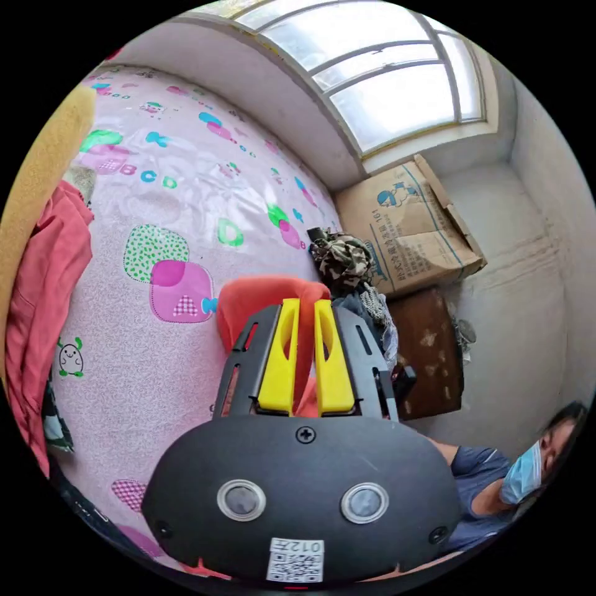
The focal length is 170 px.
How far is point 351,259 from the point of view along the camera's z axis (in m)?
0.779

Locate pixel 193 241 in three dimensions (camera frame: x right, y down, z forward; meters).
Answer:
(-0.255, -0.149, 0.357)

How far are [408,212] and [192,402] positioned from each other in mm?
1759

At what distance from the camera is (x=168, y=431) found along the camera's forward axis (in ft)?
0.660

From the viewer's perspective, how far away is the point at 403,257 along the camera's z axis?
1.204 m

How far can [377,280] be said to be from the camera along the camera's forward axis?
1330 mm

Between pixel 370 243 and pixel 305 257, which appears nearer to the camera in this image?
pixel 305 257

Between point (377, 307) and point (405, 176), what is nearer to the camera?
point (377, 307)

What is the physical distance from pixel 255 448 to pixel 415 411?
177.2cm

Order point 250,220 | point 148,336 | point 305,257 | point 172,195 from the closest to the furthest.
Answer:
1. point 148,336
2. point 172,195
3. point 250,220
4. point 305,257

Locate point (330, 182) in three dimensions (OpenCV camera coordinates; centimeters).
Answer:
(32.7, -128.9, 159.2)

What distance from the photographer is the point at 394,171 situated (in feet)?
4.278

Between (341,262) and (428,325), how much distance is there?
1.003 m

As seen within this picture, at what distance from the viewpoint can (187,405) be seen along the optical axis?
0.250 m

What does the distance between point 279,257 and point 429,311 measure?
4.156ft

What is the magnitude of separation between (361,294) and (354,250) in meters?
0.250

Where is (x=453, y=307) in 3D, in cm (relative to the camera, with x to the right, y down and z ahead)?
(127.9, 3.2, 111.9)

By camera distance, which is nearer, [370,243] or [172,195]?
[172,195]

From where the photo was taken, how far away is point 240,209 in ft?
1.705

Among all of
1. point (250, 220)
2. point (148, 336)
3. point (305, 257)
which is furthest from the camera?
point (305, 257)

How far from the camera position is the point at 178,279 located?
0.311m

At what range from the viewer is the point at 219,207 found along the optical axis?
0.446m

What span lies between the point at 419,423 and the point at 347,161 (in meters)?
2.525
